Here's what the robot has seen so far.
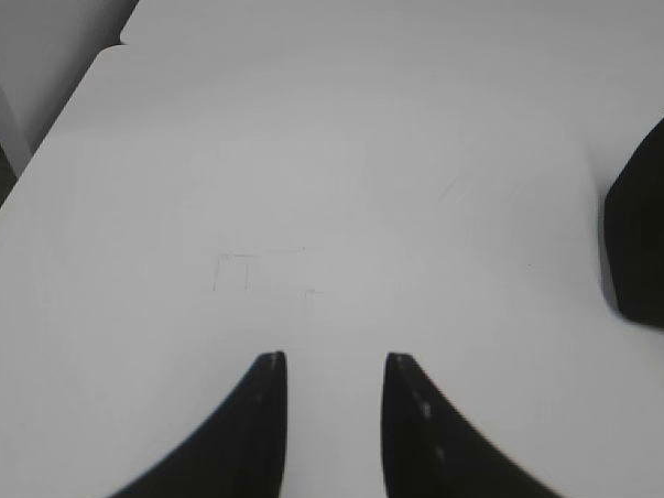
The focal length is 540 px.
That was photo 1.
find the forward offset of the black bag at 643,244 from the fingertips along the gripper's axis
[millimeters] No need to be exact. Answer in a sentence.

To be level with the black bag at 643,244, the gripper must still advance 262 millimetres.

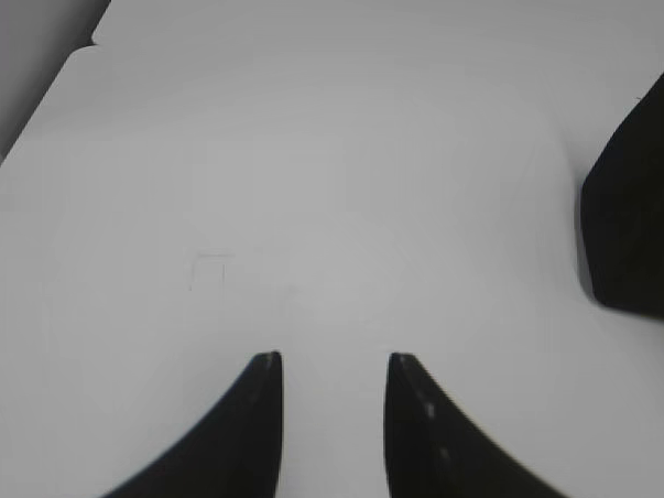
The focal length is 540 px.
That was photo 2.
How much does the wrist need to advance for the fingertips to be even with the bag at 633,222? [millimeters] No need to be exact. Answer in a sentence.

In the gripper's forward direction, the gap from the tips to the bag at 633,222 measures 251 millimetres.

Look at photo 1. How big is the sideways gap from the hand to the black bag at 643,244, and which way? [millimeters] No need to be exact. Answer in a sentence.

The off-center distance of the black bag at 643,244 from the gripper centerline is 220 millimetres right.

